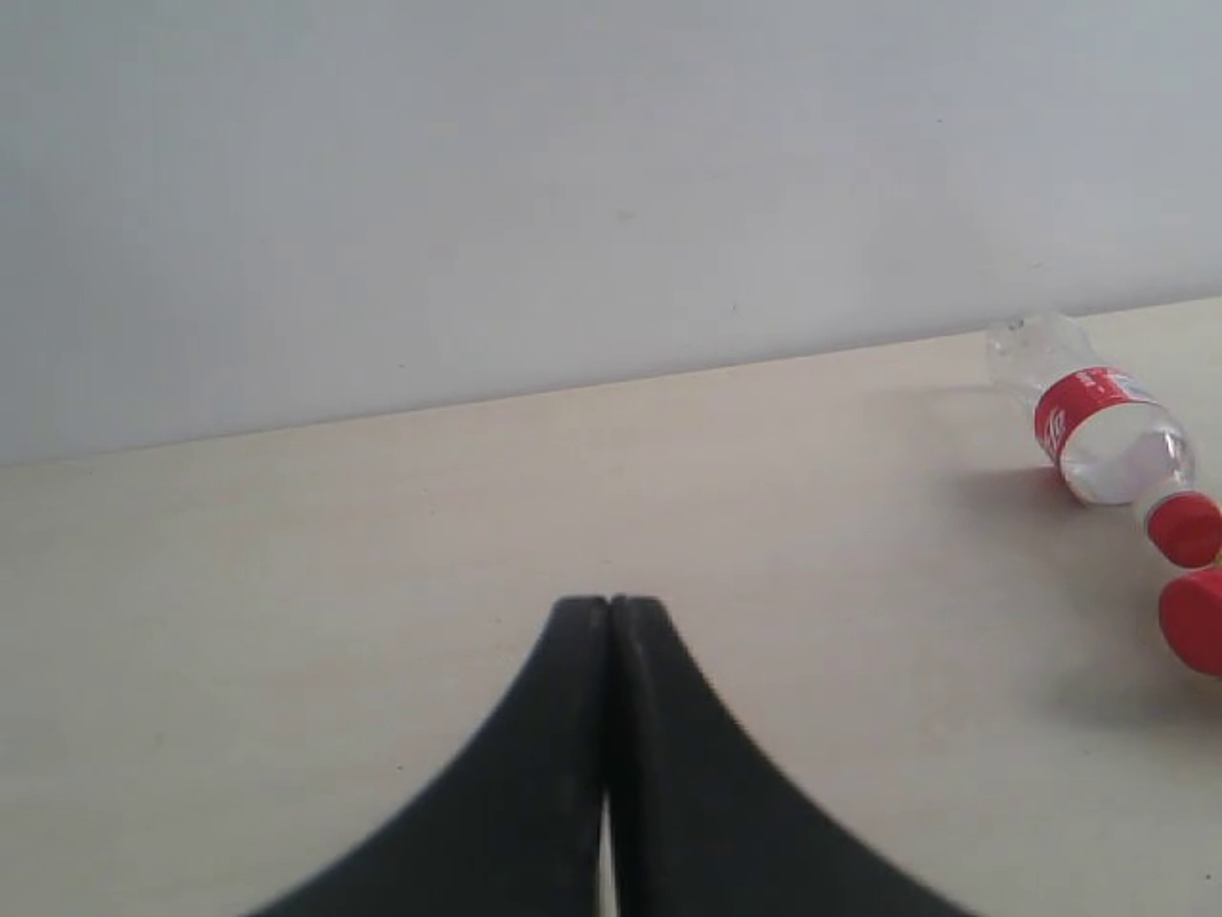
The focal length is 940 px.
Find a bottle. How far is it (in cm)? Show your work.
Location: (1117, 447)
Edges: (1066, 480), (1151, 395)
Apparent span = √((1151 − 1066)² + (480 − 395)²) = 120 px
Real span ≈ 5.9 cm
Depth = focal length × real span / apparent span = 940 × 5.9 / 120 = 46.2 cm
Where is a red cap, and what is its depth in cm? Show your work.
Location: (1186, 524)
Edges: (1183, 491), (1183, 566)
Apparent span = 566 − 491 = 75 px
Real span ≈ 3.2 cm
Depth = focal length × real span / apparent span = 940 × 3.2 / 75 = 40.1 cm
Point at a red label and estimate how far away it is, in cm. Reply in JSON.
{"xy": [1083, 392], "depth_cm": 50.6}
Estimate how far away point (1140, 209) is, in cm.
72.9
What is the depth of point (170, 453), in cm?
65.9
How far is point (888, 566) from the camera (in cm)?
47.7
